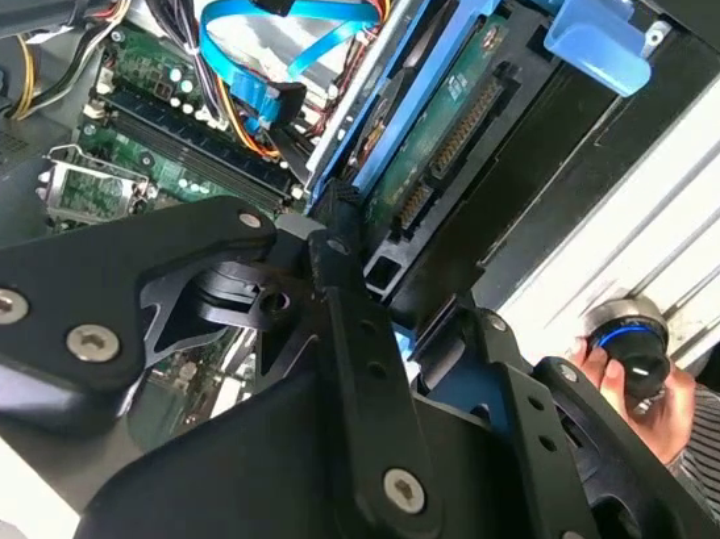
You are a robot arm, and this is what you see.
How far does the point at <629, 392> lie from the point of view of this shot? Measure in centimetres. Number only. 41.8
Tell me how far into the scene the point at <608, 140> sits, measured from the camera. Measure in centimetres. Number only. 19.2
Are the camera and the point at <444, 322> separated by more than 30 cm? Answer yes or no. No
